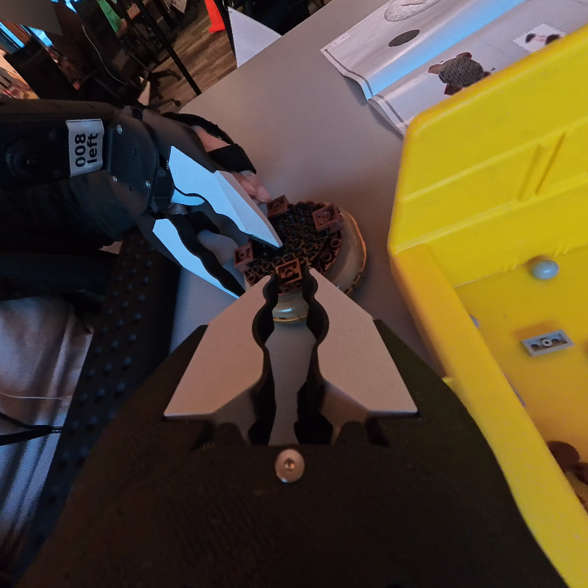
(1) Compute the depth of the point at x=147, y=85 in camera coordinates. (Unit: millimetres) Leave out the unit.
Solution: 2710
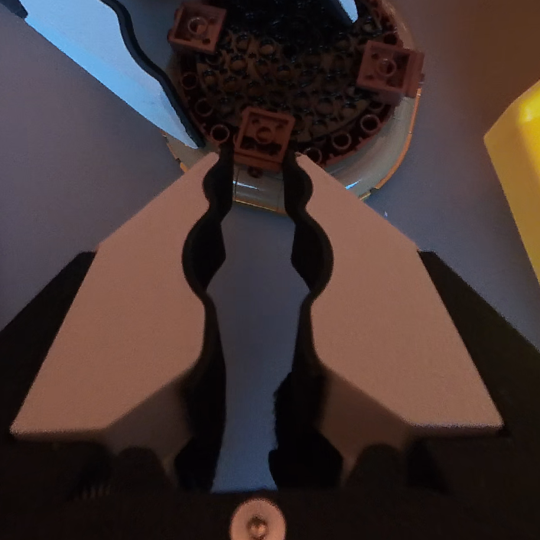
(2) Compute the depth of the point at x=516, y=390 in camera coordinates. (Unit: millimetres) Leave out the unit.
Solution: 72
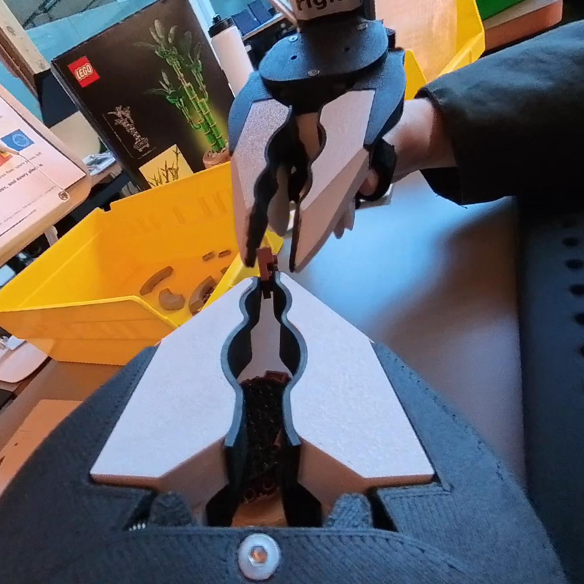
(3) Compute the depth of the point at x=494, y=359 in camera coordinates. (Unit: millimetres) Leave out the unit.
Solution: 215
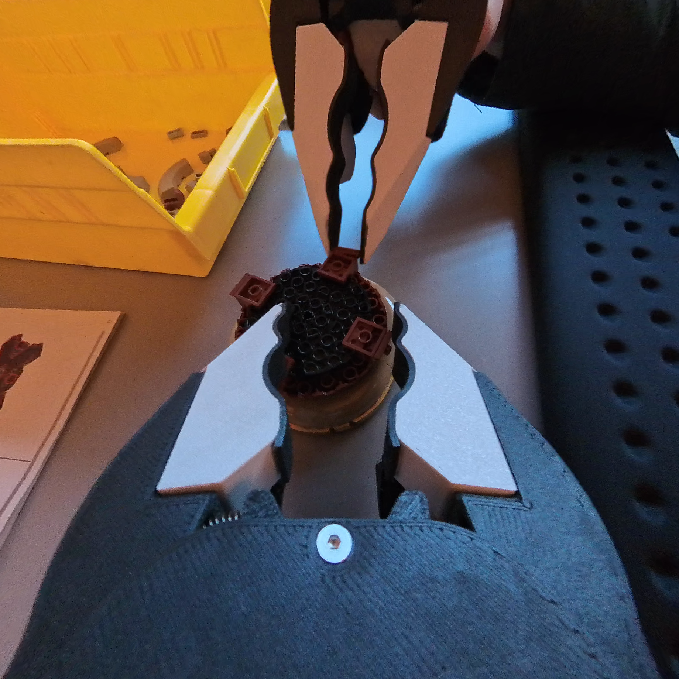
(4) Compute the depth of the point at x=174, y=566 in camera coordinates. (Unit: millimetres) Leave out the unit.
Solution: 49
